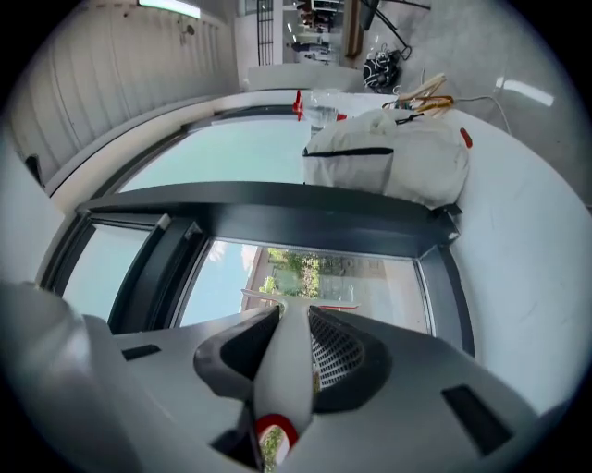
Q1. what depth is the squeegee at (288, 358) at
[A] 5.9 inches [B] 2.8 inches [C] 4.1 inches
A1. [B]

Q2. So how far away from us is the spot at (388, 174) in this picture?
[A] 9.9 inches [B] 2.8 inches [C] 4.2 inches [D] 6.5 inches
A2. [A]

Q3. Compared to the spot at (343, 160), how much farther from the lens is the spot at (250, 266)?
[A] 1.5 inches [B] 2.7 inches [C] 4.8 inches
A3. [B]

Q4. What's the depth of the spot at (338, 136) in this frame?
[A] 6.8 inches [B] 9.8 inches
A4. [B]

